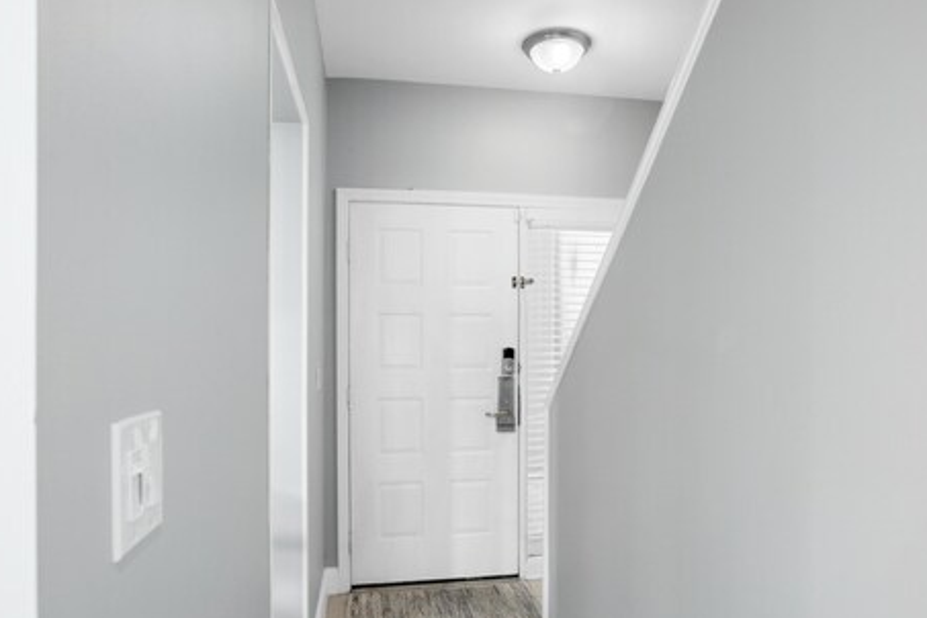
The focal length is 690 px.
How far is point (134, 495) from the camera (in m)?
0.708
